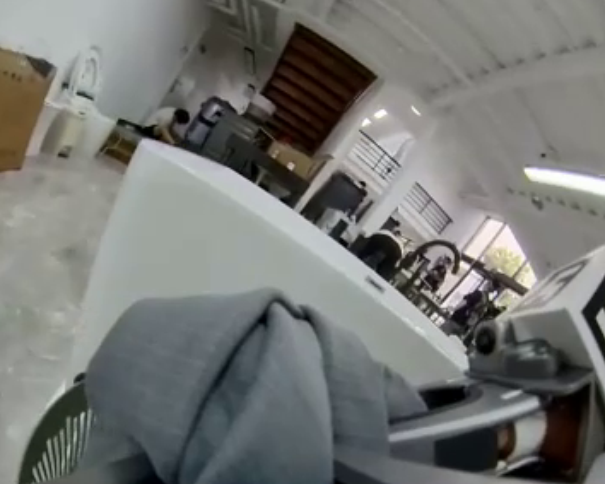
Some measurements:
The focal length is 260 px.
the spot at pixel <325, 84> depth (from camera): 389 cm
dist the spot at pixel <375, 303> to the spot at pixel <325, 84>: 434 cm
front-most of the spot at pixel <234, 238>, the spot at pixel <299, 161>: The spot at pixel <234, 238>
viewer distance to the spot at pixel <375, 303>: 32 cm
